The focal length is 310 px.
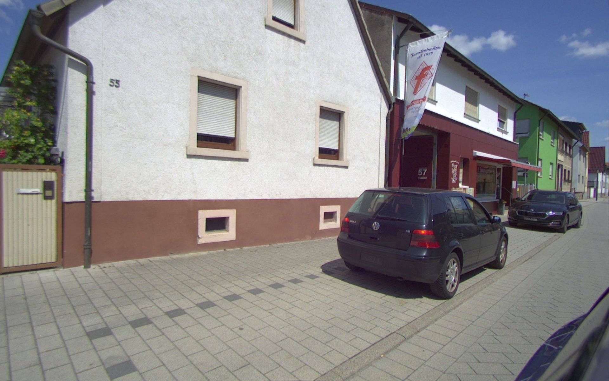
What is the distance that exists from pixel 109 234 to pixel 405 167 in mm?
11947

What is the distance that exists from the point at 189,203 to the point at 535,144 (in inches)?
1063

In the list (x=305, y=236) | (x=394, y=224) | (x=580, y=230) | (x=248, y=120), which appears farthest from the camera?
(x=580, y=230)

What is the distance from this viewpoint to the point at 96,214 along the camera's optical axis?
16.0 ft

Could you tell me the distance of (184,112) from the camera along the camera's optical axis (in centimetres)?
575

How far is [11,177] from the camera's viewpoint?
436 cm

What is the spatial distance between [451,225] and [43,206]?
18.9 feet

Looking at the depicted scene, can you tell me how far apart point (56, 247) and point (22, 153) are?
1536 mm

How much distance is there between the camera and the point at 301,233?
758 centimetres

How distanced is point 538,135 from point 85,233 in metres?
28.8

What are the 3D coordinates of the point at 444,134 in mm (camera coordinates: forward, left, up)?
(13207, -6045, 2121)

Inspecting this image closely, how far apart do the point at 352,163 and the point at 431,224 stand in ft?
16.2

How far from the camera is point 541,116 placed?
23749mm

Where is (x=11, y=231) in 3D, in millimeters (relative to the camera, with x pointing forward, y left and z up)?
(4364, 4007, -599)

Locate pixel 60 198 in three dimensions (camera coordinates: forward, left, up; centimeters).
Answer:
(484, 369, -17)

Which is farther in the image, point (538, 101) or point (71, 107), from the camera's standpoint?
point (538, 101)

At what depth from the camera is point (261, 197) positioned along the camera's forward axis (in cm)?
686

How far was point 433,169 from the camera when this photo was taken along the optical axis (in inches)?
515

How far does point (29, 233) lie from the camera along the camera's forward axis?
14.7 feet

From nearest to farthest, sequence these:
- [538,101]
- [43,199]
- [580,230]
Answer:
[43,199]
[580,230]
[538,101]

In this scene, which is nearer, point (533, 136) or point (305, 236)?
point (305, 236)

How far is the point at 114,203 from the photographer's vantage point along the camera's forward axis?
5.06 metres
